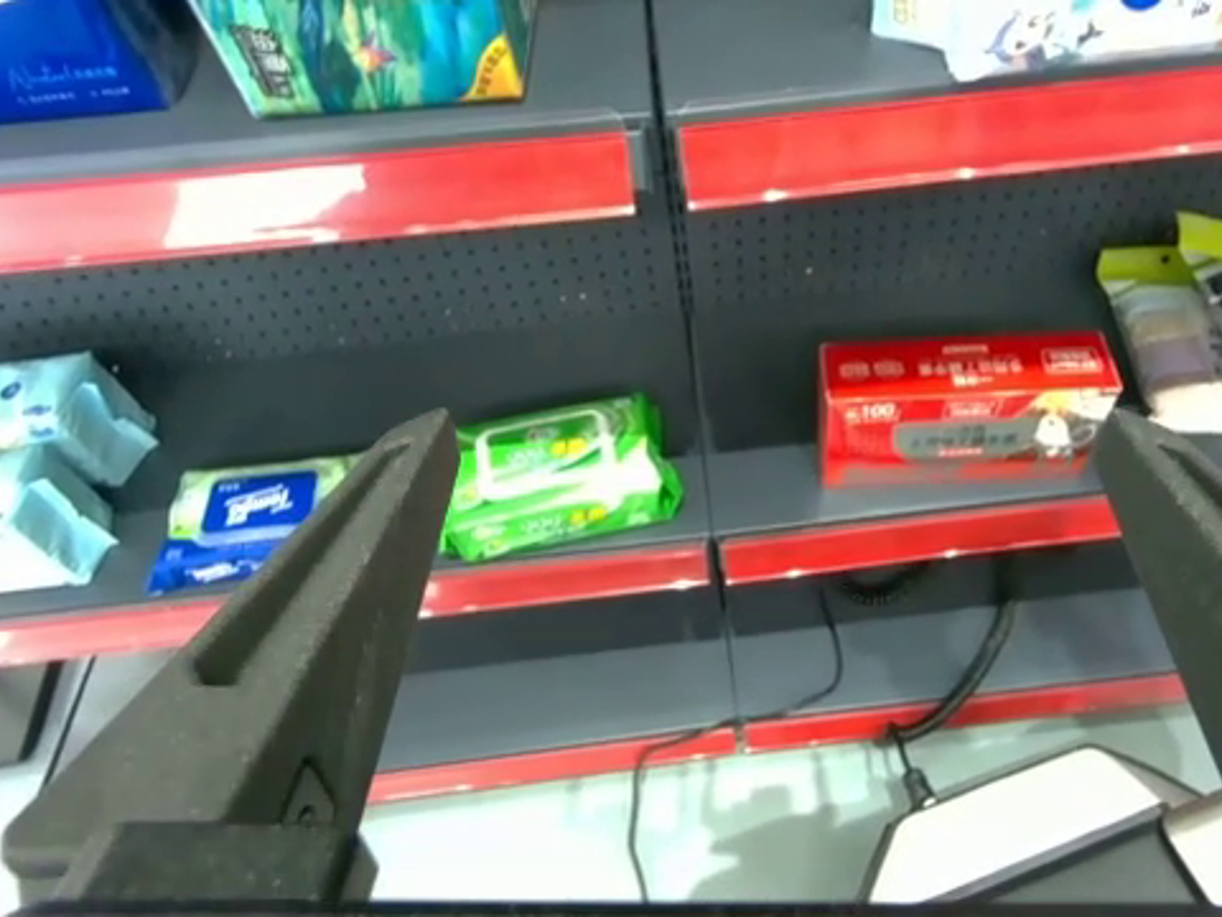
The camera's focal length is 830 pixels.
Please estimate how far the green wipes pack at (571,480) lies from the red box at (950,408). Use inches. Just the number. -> 11.0
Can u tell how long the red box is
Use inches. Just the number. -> 8.3
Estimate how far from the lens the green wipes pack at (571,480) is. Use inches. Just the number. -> 23.9
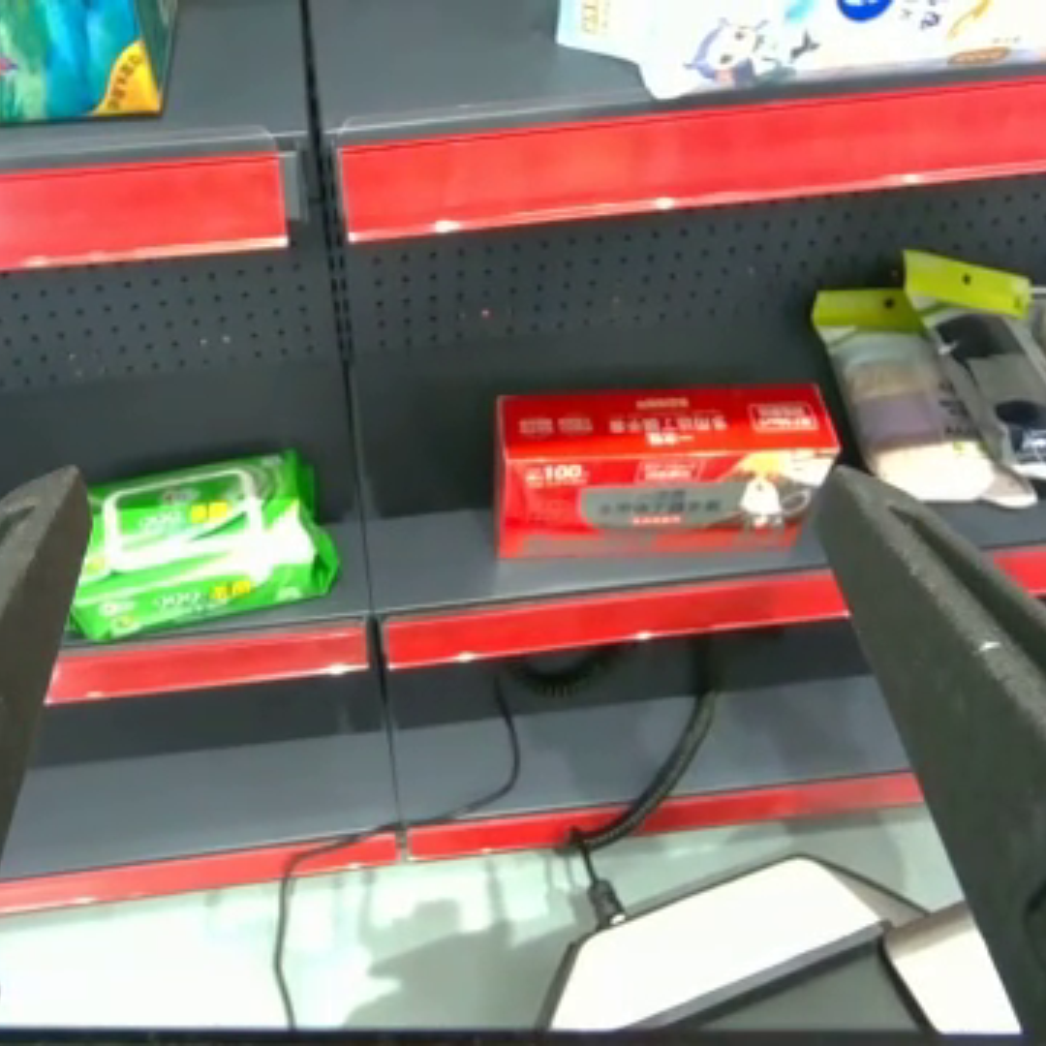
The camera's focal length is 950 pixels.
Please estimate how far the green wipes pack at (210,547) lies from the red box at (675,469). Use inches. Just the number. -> 11.8
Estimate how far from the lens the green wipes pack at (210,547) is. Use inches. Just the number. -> 23.9
